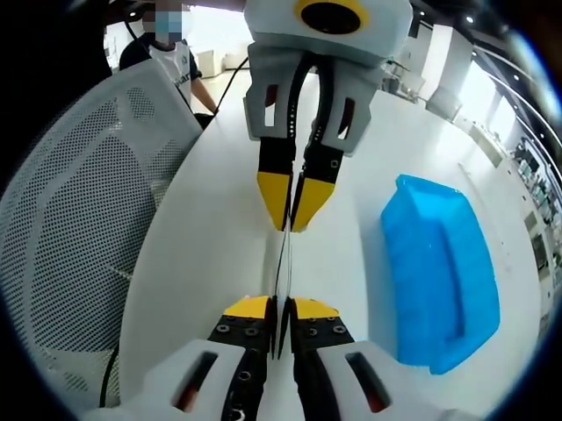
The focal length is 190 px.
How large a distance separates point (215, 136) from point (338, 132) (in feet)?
0.68

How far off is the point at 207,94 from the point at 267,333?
2.992 ft

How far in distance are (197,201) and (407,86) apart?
356.1 centimetres

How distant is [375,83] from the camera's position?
0.08 metres

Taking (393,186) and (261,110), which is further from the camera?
(393,186)

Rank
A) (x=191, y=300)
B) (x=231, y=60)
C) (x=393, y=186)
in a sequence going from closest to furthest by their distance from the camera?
1. (x=191, y=300)
2. (x=393, y=186)
3. (x=231, y=60)

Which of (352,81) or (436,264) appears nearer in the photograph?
(352,81)

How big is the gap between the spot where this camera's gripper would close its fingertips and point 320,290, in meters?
0.03

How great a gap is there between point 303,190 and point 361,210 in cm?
9.4

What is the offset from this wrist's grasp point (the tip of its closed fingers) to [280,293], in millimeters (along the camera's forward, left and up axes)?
(3, 6, 3)

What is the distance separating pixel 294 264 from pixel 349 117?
11.4 cm

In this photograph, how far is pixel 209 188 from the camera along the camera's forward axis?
0.18 metres

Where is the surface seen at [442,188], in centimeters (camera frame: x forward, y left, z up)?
(14.1, -16.8, 2.8)

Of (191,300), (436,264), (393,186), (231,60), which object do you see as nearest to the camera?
(191,300)

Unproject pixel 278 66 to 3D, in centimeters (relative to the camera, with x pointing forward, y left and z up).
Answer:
(8.2, 0.2, 8.5)

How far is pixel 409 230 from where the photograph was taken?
0.409ft

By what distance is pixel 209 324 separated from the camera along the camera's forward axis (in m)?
0.11

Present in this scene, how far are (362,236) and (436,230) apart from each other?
0.11m

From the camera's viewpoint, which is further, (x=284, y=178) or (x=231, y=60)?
(x=231, y=60)

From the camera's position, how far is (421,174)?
23.5cm

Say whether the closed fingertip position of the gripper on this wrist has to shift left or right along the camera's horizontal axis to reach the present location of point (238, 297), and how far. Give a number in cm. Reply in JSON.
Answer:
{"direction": "left", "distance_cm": 3.7}

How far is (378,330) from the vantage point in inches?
4.42

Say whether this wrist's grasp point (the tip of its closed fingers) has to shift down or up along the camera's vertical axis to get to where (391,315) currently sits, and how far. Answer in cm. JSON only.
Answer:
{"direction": "down", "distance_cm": 2.2}

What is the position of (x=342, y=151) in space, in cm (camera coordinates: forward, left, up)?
(10.4, -3.7, 3.8)

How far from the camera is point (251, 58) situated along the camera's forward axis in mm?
79

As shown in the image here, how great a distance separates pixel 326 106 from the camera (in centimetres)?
9.3

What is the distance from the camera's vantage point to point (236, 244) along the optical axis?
151mm
